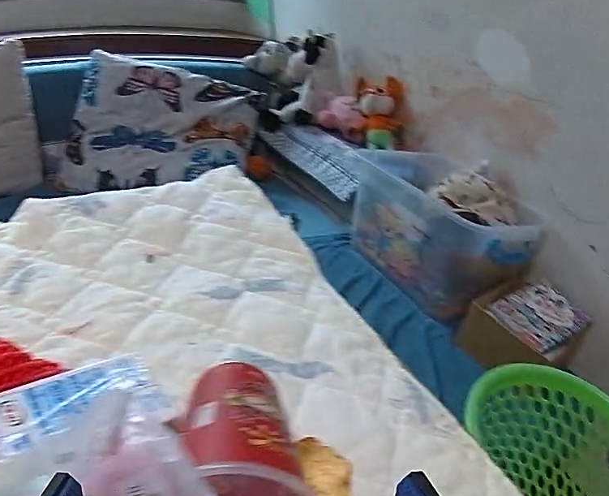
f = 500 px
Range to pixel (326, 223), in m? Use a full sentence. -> The z-distance from the camera to pixel (326, 223) is 1.41 metres.
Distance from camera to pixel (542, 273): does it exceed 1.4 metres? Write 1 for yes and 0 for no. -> 0
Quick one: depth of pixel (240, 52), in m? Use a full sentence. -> From where the picture was taken, pixel (240, 52) is about 1.99 metres away.
